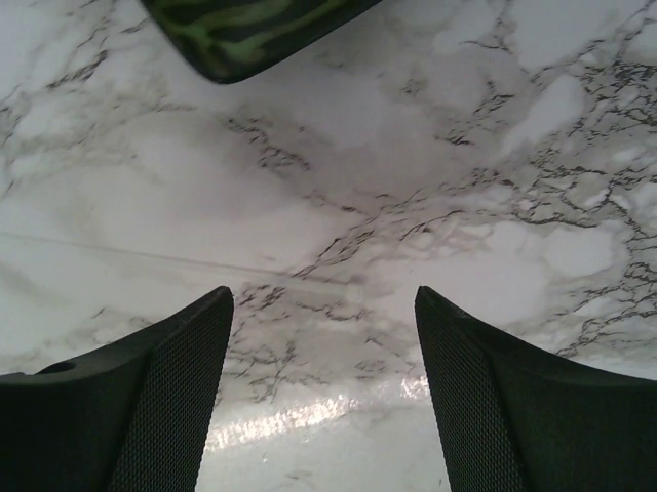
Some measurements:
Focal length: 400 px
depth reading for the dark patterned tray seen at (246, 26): 14 cm
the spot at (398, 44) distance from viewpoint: 16 cm
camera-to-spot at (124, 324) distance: 19 cm
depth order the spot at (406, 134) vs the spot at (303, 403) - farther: the spot at (303, 403)
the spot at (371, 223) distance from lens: 18 cm
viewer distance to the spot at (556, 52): 16 cm
